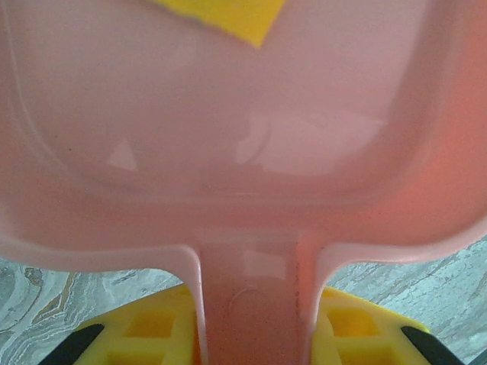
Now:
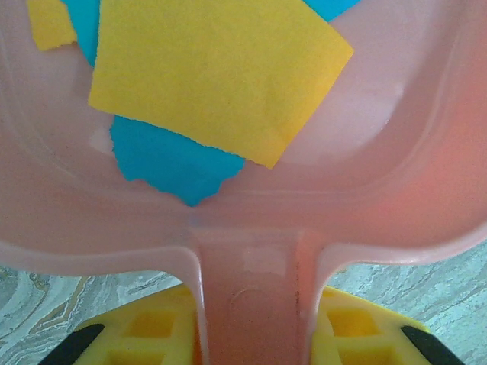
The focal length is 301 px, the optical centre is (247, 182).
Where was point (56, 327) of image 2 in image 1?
[54, 317]
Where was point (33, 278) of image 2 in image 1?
[28, 276]
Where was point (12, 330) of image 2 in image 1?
[17, 321]
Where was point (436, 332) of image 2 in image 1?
[410, 306]
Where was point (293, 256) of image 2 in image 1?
moved
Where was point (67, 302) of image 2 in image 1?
[60, 295]
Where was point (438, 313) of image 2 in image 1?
[409, 286]
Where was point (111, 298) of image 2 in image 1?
[98, 289]
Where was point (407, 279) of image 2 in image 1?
hidden
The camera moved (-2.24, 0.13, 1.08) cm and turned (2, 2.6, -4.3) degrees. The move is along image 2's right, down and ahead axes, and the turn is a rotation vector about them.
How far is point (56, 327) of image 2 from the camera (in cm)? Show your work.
Match in image 1: (54, 317)
Lens distortion: small
With the camera's turn undone = (54, 317) rotated by (-2, -2.6, 4.3) degrees = (20, 318)
Disparity in x = 20 - 56 = -36 px
Pixels from centre = 20 - 247 = -227 px
Depth = (focal length · move right - pixels from centre · move ahead) / disparity = (301 · (-2.24) - (-227) · 1.08) / (-36) = (-674.24 - (-245.16)) / (-36) = -429.08 / (-36) = 11.9 cm
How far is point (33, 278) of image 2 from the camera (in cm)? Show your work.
Match in image 1: (28, 276)
Lens distortion: small
With the camera's turn undone = (28, 276) rotated by (-2, -2.6, 4.3) degrees = (-3, 273)
Disparity in x = -3 - 33 = -36 px
Pixels from centre = -3 - 247 = -250 px
Depth = (focal length · move right - pixels from centre · move ahead) / disparity = (301 · (-2.24) - (-250) · 1.08) / (-36) = (-674.24 - (-270)) / (-36) = -404.24 / (-36) = 11.2 cm
